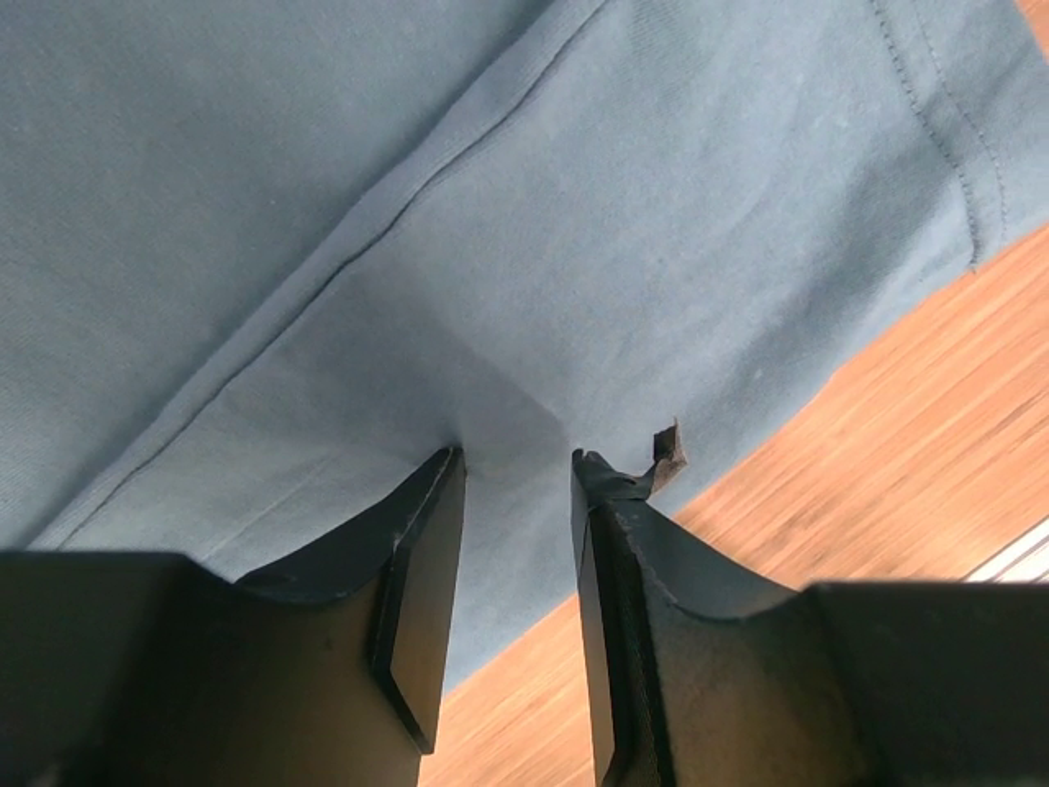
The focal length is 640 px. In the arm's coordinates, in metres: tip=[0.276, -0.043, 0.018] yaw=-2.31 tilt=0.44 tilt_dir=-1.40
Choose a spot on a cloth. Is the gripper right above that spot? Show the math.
Cloth: at (322, 241)
Where the gripper would land: (504, 446)
Offset right in the picture ≈ -0.035 m
Offset up in the picture ≈ 0.055 m
Picture right, in the arm's axes = (cos(yaw), sin(yaw)) = (cos(-2.31), sin(-2.31)) = (-0.674, -0.739)
Picture up, in the arm's axes = (-sin(yaw), cos(yaw)) = (0.739, -0.674)
Move = offset right × picture right + offset up × picture up = -0.035 × (-0.674, -0.739) + 0.055 × (0.739, -0.674) = (0.064, -0.011) m
Goal = tip + move = (0.276, -0.043) + (0.064, -0.011) = (0.340, -0.054) m
Distance to move = √(0.064² + (-0.011)²) = 0.065 m
Lined up (within 0.02 m)? 0.065 ≥ 0.02, so no
